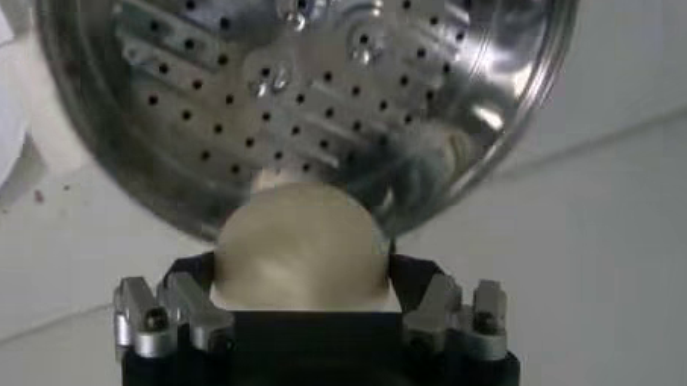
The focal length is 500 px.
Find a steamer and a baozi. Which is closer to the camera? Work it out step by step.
Steamer: pixel (305, 18), depth ≈ 33.5 cm
Baozi: pixel (296, 249), depth ≈ 21.8 cm
Comparison: 21.8 < 33.5
Closer: baozi
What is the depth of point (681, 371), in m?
0.347
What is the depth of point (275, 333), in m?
0.156
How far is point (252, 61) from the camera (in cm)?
34.2
